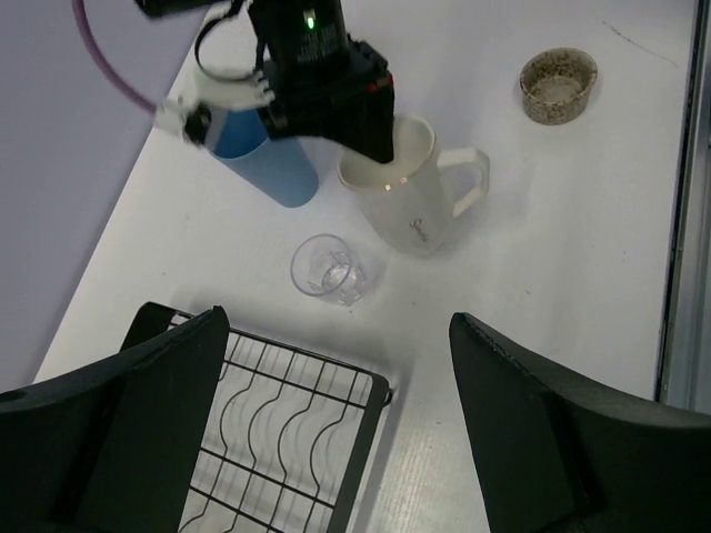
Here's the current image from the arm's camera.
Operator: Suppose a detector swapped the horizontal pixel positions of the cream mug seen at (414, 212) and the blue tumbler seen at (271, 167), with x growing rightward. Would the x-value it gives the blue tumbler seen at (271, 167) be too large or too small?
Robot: too large
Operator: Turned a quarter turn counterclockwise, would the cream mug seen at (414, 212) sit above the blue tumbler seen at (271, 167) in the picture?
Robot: yes
